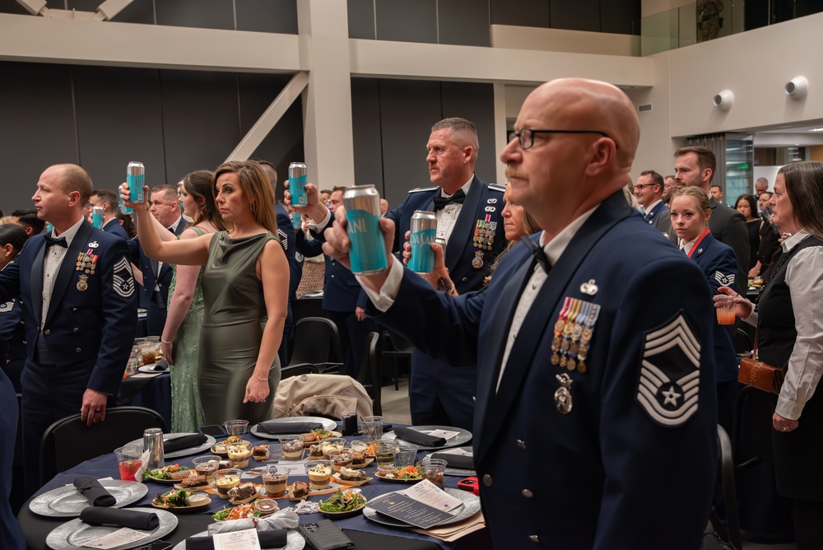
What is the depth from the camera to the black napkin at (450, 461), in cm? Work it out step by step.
Edge pixels: (431, 458), (473, 462)
Physical span across the line of sight ≈ 13.3 cm
Span in the image = √((473 - 431)² + (462 - 458)²) = 42 px
Focal length ≈ 750 px
Distance from the camera = focal length · physical span / span in the image = 750 · 13.3 / 42 = 237.5 cm
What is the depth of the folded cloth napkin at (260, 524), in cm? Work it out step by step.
Edge pixels: (209, 524), (299, 519)
Physical span across the line of sight ≈ 23.0 cm
Span in the image = √((299 - 209)² + (524 - 519)²) = 90 px
Distance from the camera = focal length · physical span / span in the image = 750 · 23.0 / 90 = 191.7 cm
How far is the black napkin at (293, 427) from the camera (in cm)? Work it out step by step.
Edge pixels: (256, 427), (323, 427)
Physical span across the line of sight ≈ 25.1 cm
Span in the image = 323 - 256 = 67 px
Distance from the camera = focal length · physical span / span in the image = 750 · 25.1 / 67 = 281.0 cm
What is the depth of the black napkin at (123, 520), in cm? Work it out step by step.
Edge pixels: (80, 513), (159, 522)
Physical span across the line of sight ≈ 21.0 cm
Span in the image = √((159 - 80)² + (522 - 513)²) = 80 px
Distance from the camera = focal length · physical span / span in the image = 750 · 21.0 / 80 = 196.9 cm
